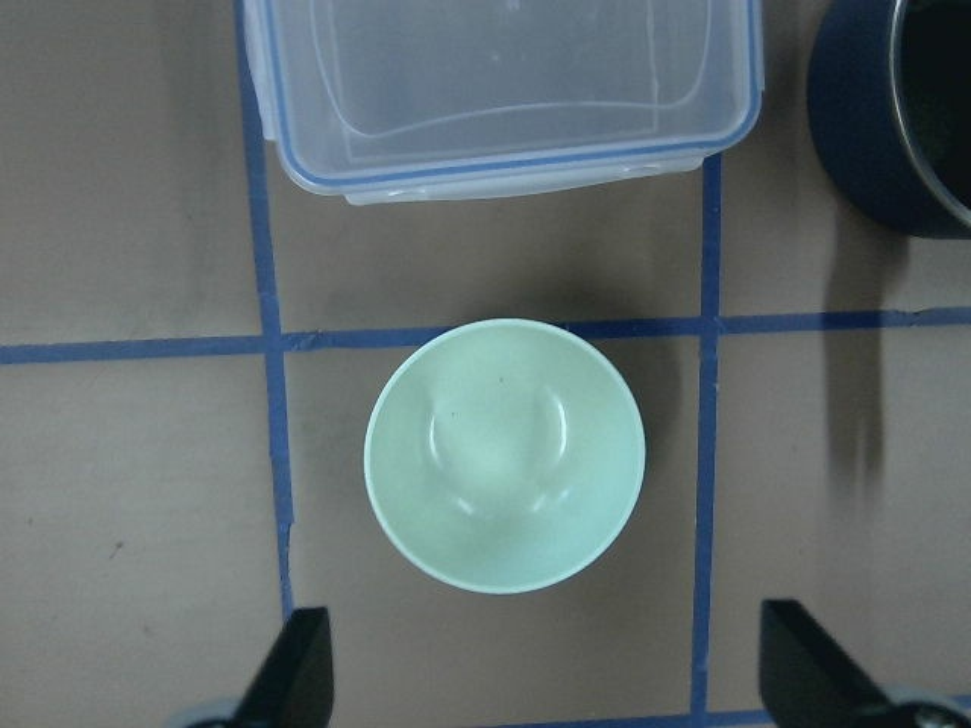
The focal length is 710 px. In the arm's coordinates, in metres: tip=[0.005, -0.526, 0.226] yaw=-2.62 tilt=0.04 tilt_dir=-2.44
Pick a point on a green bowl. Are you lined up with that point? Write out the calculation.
Green bowl: at (504, 452)
Going straight down, the gripper lands at: (494, 425)
Gap right in the image ≈ 0.006 m
Gap up in the image ≈ -0.016 m
Image right, in the arm's axes = (cos(yaw), sin(yaw)) = (cos(-2.62), sin(-2.62)) = (-0.867, -0.498)
Image up, in the arm's axes = (-sin(yaw), cos(yaw)) = (0.498, -0.867)
Move = gap right × image right + gap up × image up = 0.006 × (-0.867, -0.498) + (-0.016) × (0.498, -0.867) = (-0.013, 0.011) m
New position = tip + move = (0.005, -0.526) + (-0.013, 0.011) = (-0.008, -0.515) m
Length of the move = √((-0.013)² + 0.011²) = 0.017 m
Lined up (within 0.02 m)? 0.017 < 0.02, so yes
